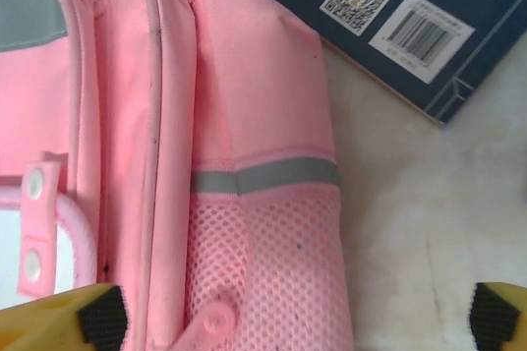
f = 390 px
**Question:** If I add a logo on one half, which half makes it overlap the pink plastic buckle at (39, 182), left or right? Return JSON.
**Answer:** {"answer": "left"}

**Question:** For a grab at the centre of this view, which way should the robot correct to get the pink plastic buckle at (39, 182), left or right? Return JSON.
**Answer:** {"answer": "left"}

